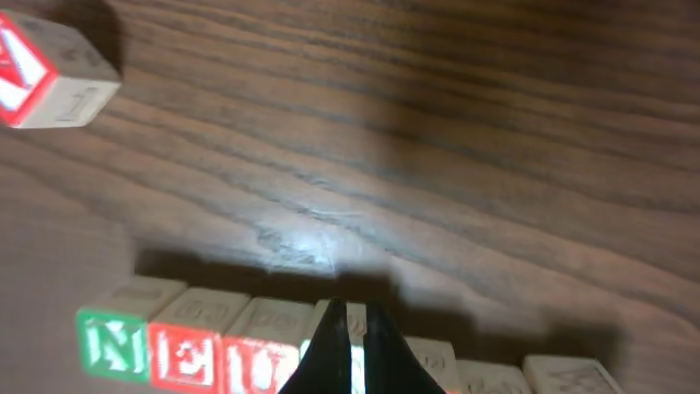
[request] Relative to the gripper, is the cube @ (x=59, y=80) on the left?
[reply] Yes
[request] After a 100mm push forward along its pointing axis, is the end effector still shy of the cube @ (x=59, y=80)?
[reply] No
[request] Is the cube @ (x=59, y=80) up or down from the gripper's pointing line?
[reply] Up
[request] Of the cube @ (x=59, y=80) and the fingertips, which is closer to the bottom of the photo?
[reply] The fingertips
